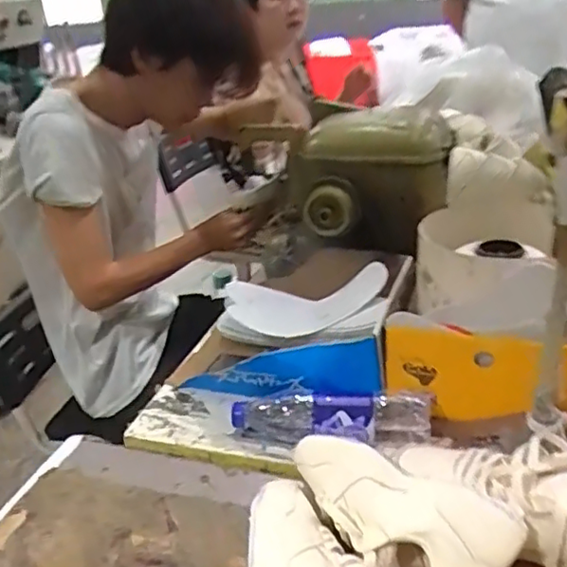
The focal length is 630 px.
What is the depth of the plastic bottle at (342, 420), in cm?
74.0
